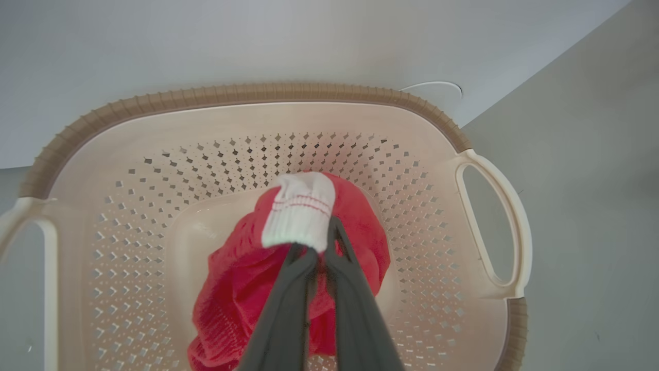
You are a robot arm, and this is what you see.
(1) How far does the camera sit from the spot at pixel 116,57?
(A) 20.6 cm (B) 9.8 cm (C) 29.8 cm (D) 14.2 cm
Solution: D
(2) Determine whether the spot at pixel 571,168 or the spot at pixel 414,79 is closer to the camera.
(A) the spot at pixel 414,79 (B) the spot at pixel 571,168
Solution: A
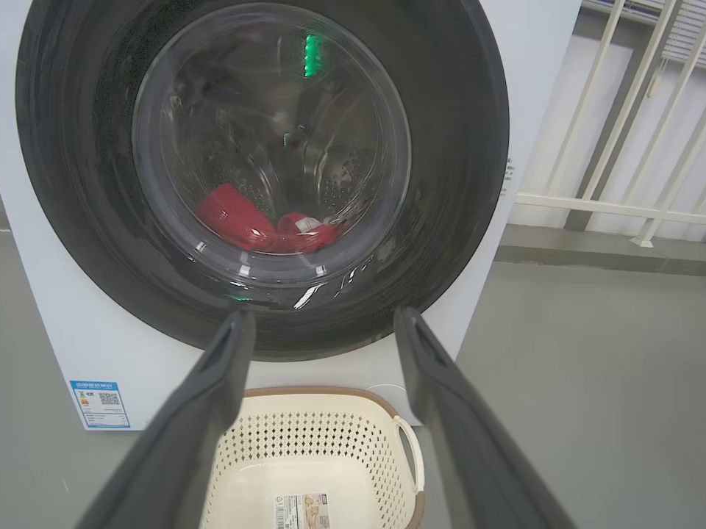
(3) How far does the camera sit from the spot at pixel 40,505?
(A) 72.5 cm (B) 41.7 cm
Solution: B
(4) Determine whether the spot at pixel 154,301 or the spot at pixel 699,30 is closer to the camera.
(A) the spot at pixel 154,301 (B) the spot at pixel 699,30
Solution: A
